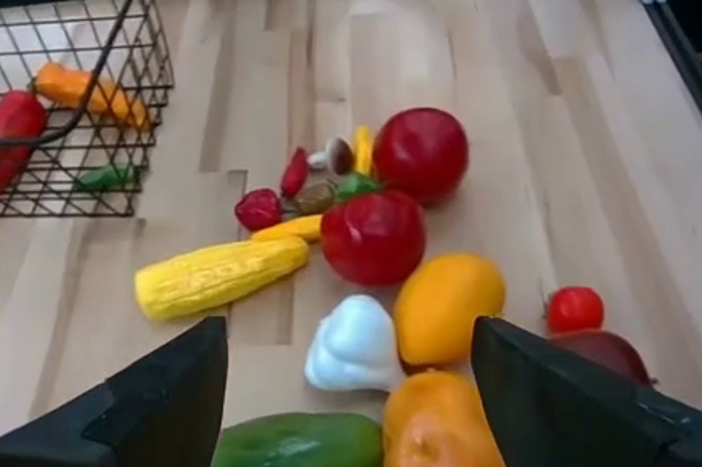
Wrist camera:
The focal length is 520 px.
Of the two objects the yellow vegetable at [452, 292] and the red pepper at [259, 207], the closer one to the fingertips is the yellow vegetable.
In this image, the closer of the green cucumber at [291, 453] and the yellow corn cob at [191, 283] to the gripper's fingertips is the green cucumber.
